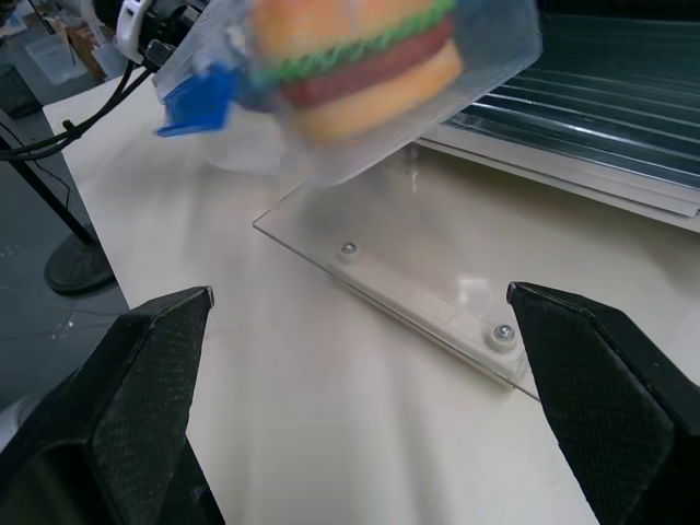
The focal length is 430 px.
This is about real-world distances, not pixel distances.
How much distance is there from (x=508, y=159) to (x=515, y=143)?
0.052ft

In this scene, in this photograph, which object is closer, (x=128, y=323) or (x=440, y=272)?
(x=128, y=323)

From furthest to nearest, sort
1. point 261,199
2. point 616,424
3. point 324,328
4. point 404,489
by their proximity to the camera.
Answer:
point 261,199 → point 324,328 → point 404,489 → point 616,424

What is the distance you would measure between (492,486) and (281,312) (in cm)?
14.7

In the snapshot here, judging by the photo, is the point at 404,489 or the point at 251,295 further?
the point at 251,295

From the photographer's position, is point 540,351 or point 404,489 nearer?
point 540,351

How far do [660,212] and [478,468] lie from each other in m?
0.168

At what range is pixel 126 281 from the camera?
313mm

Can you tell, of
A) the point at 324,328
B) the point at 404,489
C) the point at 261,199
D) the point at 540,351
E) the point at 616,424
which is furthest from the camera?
the point at 261,199

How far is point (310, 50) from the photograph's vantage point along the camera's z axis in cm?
14.4

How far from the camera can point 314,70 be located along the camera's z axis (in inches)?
5.85

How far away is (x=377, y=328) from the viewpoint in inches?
9.58

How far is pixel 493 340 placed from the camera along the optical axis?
222 millimetres

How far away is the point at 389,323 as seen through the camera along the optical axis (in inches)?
9.60

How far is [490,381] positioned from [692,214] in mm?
137

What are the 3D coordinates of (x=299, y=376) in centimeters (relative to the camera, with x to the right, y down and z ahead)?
(-2.5, 6.2, 23.5)

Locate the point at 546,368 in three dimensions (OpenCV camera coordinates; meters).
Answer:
(0.041, 0.021, 0.086)

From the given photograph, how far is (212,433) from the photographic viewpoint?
0.221 meters

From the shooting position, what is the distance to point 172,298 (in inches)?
3.53

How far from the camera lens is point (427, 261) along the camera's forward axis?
0.266 m

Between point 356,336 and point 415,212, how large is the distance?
0.103 metres

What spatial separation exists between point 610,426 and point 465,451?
0.141m

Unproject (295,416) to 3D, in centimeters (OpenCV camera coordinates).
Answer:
(-2.5, 7.9, 22.0)
